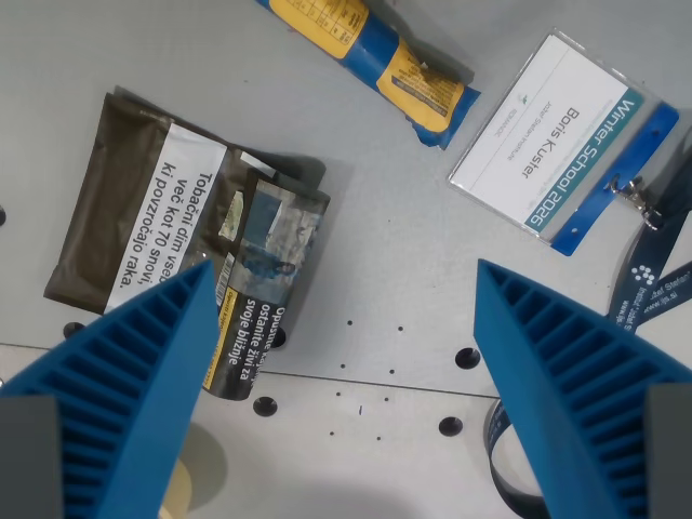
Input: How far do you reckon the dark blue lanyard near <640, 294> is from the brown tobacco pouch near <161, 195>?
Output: Around 0.319 m.
